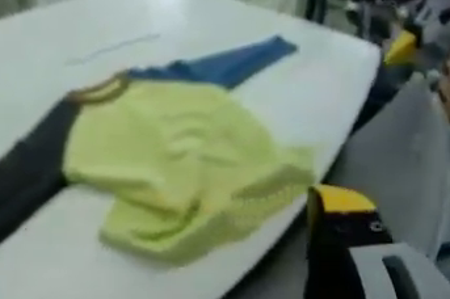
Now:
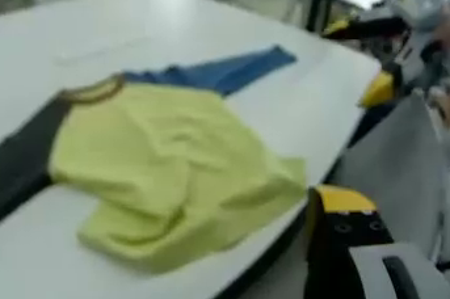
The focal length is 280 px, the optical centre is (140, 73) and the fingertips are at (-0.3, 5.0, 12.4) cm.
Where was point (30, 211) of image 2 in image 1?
[49, 213]
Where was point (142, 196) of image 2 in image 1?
[157, 191]
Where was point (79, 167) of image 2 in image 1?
[93, 166]
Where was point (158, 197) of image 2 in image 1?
[173, 192]
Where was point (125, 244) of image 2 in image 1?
[144, 239]
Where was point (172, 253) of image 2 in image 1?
[190, 245]
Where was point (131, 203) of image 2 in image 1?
[147, 200]
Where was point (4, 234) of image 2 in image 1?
[24, 236]
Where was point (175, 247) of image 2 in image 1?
[193, 239]
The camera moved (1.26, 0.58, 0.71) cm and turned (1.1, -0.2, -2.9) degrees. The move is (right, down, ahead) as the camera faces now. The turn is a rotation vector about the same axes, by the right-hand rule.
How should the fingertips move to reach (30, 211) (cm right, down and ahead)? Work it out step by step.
Same point in image 1: (49, 213)
Lens distortion: too large to triangulate
Estimated depth ≈ 29.8 cm
Right of the camera ≈ -13.6 cm
Down from the camera ≈ 17.2 cm
Offset = (right, down, depth) − fingertips = (-13.6, 17.2, 29.8) − (-0.3, 5.0, 12.4) = (-13.3, 12.2, 17.4) cm
If I closed now, would that point be between the fingertips? no
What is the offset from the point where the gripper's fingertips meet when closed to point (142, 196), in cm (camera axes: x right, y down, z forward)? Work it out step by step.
Same point in image 1: (157, 191)
Lens distortion: too large to triangulate
Estimated depth ≈ 30.9 cm
Right of the camera ≈ 0.2 cm
Down from the camera ≈ 14.6 cm
Offset = (right, down, depth) − fingertips = (0.2, 14.6, 30.9) − (-0.3, 5.0, 12.4) = (0.5, 9.6, 18.5) cm
If I closed now, would that point be between the fingertips? no
